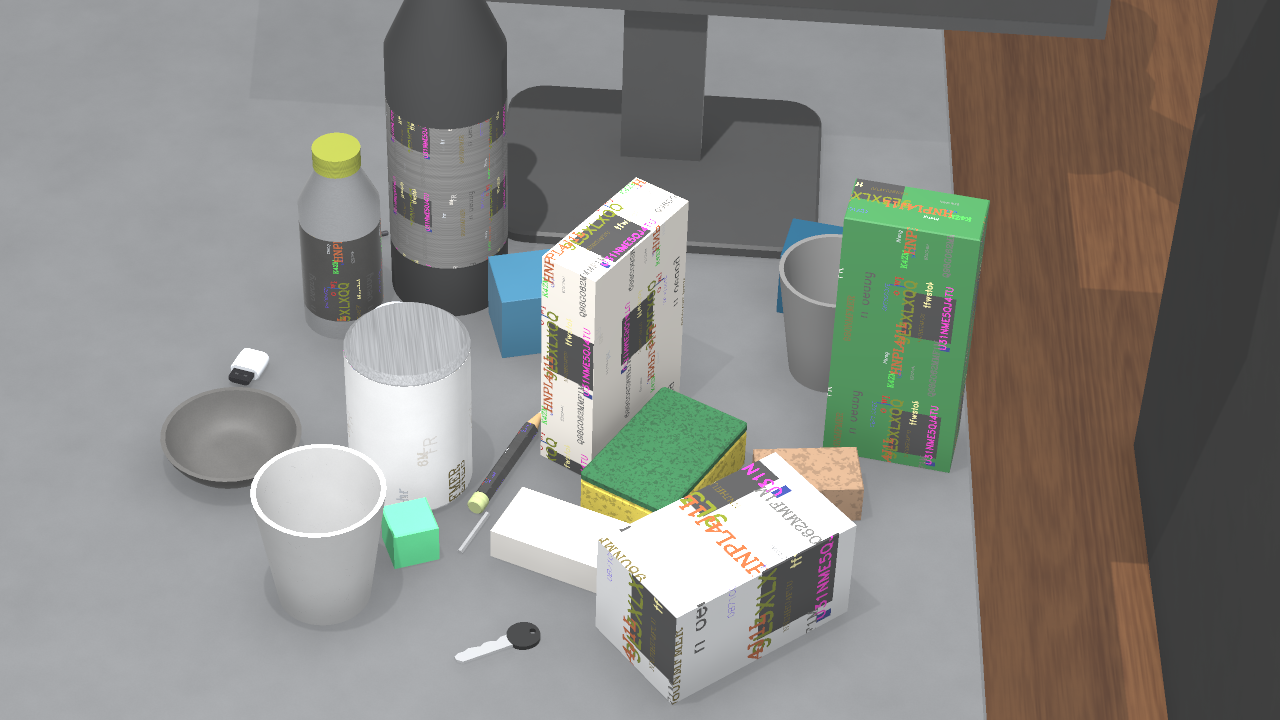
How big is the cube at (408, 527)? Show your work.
Real size ≈ 3.6 cm
Edges: (403, 502), (417, 563)
Size in the image = √((417 - 403)² + (563 - 502)²) = 63 px
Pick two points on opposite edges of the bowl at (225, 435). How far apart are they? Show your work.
Real size ≈ 7.6 cm
Edges: (181, 472), (274, 395)
Size in the image = √((274 - 181)² + (472 - 395)²) = 121 px
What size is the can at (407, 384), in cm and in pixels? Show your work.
Real size ≈ 11.8 cm
Edges: (406, 302), (409, 500)
Size in the image = √((409 - 406)² + (500 - 302)²) = 198 px
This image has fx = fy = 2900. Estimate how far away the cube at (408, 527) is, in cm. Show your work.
Distance from the camera = focal length · real size / size in the image = 2900 · 3.6 / 63 = 165.7 cm
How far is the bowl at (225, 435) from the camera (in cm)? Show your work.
Distance from the camera = focal length · real size / size in the image = 2900 · 7.6 / 121 = 182.1 cm
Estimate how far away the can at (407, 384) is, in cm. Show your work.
Distance from the camera = focal length · real size / size in the image = 2900 · 11.8 / 198 = 172.8 cm
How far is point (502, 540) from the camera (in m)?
1.694
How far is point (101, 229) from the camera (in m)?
1.930
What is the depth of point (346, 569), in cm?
162.9
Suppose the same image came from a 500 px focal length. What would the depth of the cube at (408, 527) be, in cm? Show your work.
Distance from the camera = focal length · real size / size in the image = 500 · 3.6 / 63 = 28.6 cm
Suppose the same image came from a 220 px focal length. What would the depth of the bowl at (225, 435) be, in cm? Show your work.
Distance from the camera = focal length · real size / size in the image = 220 · 7.6 / 121 = 13.8 cm
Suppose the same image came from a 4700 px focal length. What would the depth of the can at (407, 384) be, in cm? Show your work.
Distance from the camera = focal length · real size / size in the image = 4700 · 11.8 / 198 = 280.1 cm
